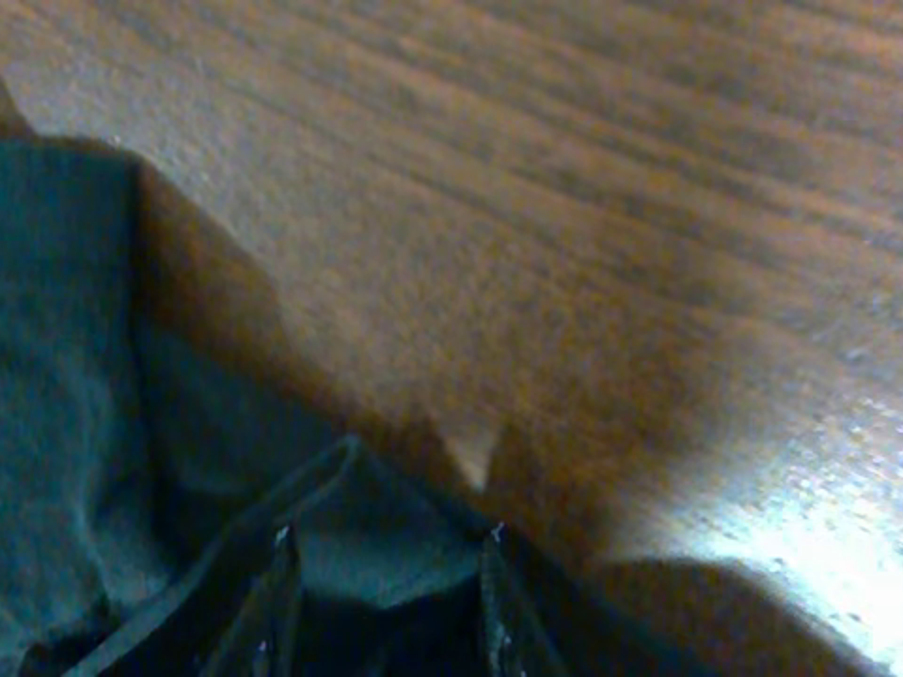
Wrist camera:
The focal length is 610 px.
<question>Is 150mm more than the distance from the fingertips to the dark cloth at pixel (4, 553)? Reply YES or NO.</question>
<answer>YES</answer>
